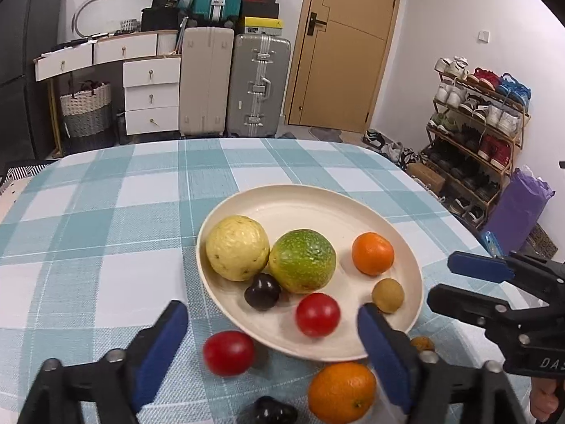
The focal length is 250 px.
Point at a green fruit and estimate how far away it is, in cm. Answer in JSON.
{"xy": [302, 260], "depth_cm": 16.2}
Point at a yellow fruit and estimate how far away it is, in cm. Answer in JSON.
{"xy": [237, 248], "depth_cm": 16.5}
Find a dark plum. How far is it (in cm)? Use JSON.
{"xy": [274, 416], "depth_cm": 10.7}
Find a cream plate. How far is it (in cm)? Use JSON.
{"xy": [320, 197], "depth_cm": 27.7}
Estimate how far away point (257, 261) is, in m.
0.17
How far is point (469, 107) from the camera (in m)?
1.02
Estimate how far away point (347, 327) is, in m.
0.18
